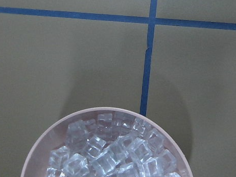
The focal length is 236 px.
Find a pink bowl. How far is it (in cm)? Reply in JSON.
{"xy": [103, 110], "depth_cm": 26.8}
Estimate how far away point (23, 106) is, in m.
0.377
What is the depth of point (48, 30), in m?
0.379
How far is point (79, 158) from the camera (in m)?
0.311
